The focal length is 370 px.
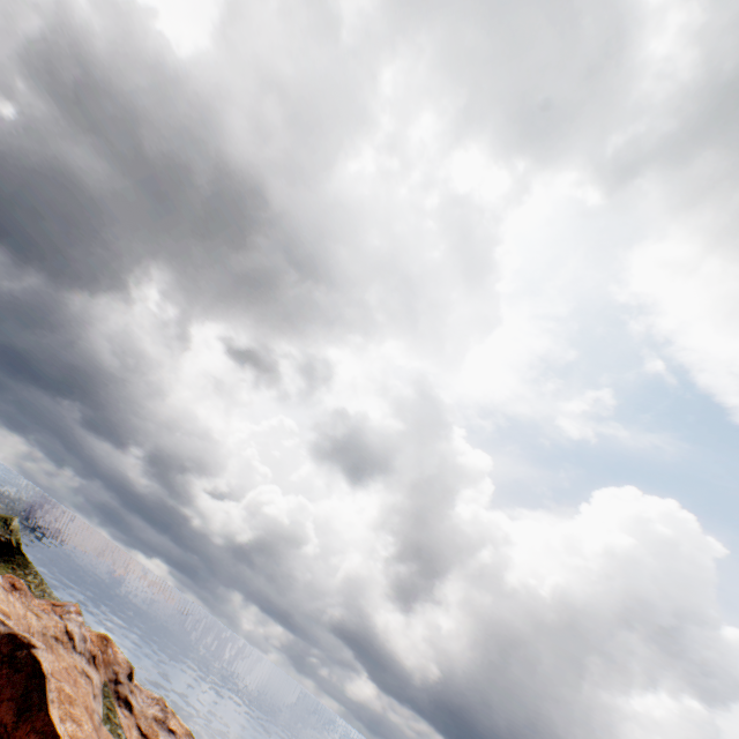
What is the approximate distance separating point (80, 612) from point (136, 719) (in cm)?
1251

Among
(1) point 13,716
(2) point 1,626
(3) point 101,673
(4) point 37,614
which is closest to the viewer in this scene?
(1) point 13,716

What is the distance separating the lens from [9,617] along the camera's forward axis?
26.8 meters

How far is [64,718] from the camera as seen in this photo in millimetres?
24859

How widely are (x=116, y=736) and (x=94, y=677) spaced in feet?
18.3

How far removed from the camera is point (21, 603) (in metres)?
30.5

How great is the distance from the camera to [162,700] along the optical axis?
41344 millimetres

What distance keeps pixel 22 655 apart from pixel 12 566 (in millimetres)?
22381

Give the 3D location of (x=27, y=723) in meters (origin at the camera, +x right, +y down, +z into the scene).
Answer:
(-20.62, 21.31, 22.25)

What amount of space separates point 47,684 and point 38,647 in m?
2.39

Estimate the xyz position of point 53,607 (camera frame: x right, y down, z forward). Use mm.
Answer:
(-29033, 21920, 33969)

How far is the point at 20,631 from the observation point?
25172 mm

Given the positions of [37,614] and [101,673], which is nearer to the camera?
[37,614]

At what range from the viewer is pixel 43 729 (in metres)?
22.3

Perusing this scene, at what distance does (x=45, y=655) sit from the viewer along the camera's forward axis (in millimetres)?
24750

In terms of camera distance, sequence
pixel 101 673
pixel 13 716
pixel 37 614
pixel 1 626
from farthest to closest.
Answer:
pixel 101 673 → pixel 37 614 → pixel 1 626 → pixel 13 716

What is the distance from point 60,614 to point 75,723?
38.1ft

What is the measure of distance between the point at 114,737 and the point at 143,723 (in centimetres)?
558

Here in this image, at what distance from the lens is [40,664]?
2419 centimetres

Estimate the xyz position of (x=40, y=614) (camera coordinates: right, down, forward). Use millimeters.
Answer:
(-28130, 21011, 31641)

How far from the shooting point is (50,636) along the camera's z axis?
101ft

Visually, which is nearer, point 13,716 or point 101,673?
point 13,716
